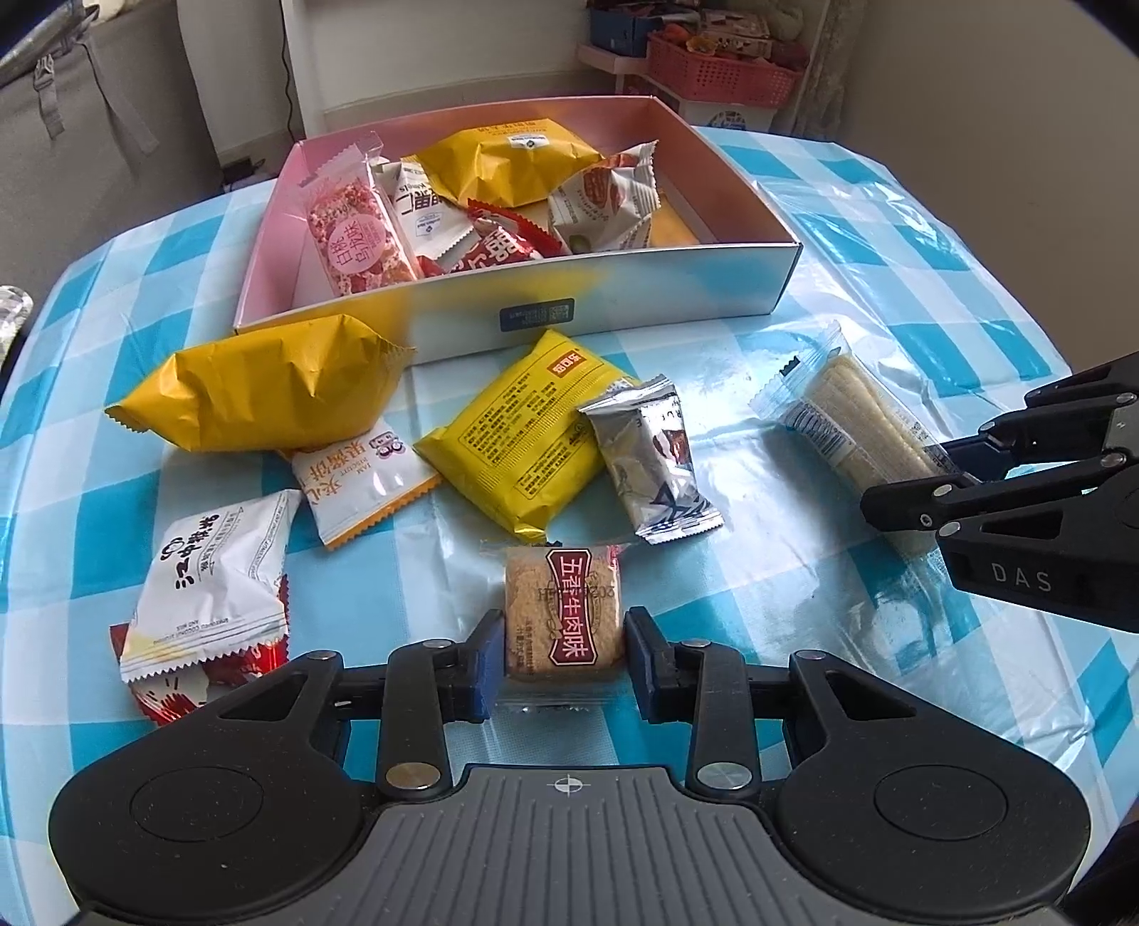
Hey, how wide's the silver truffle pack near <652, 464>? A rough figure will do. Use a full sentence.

The real width of the silver truffle pack near <652, 464> is roughly 3 cm.

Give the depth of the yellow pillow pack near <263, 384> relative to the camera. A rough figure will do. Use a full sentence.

The distance between the lens and the yellow pillow pack near <263, 384> is 16 cm.

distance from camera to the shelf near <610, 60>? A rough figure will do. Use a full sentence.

The shelf near <610, 60> has a depth from the camera of 89 cm.

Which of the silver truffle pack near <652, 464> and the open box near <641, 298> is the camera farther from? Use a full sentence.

As for the silver truffle pack near <652, 464> and the open box near <641, 298>, the farther away is the open box.

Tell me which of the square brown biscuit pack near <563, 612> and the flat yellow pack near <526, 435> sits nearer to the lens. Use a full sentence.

In the comparison between the square brown biscuit pack near <563, 612> and the flat yellow pack near <526, 435>, the closer to the camera is the square brown biscuit pack.

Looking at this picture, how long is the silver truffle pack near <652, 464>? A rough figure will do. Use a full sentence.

The physical length of the silver truffle pack near <652, 464> comes to roughly 6 cm.

